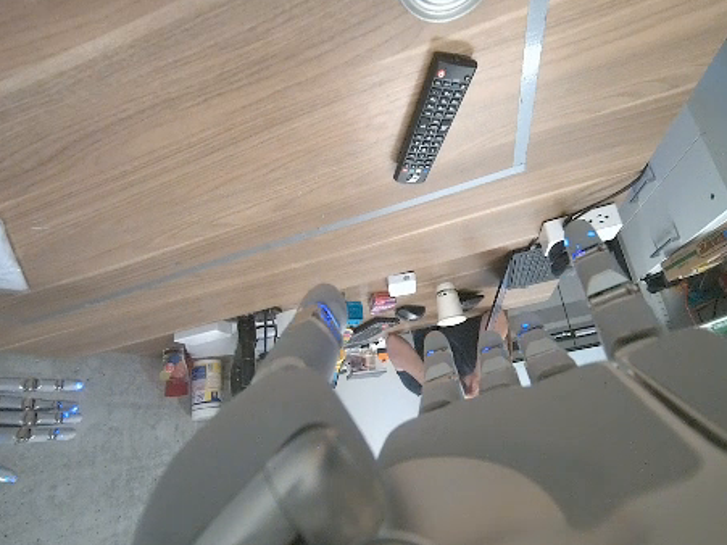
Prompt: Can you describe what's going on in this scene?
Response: A grey robotic hand is held near a wood-grain surface marked with strips of grey tape, where a black remote control is lying. In the background there is a cluttered work area with a keyboard, assorted items and a person partly visible. Fingers of another robotic hand show at the left, over a grey floor.

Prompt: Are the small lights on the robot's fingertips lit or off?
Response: Lit, glowing blue.

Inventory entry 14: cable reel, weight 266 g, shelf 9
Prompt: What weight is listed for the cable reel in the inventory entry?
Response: 266 g

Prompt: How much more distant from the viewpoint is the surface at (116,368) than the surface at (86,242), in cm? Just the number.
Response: 64.5

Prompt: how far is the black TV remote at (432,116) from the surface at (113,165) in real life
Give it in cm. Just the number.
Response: 37.5

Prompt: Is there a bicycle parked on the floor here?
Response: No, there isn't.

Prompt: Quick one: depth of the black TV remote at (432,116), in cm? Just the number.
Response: 41.3

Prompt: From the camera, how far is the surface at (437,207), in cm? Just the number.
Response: 61.5

